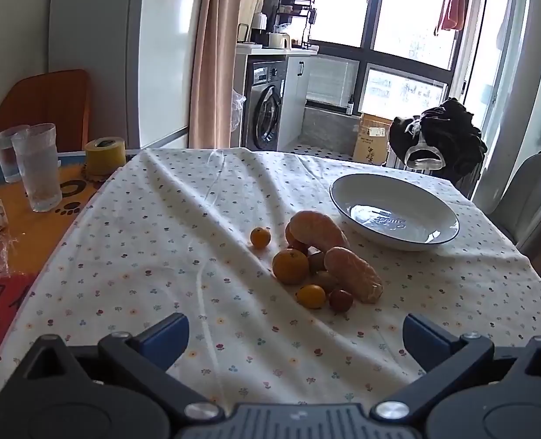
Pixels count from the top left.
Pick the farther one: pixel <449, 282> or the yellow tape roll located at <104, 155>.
the yellow tape roll located at <104, 155>
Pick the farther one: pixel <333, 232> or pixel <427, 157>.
pixel <427, 157>
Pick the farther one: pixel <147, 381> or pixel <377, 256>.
pixel <377, 256>
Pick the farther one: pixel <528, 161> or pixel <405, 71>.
pixel <405, 71>
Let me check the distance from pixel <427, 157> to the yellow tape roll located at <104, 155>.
48.7 inches
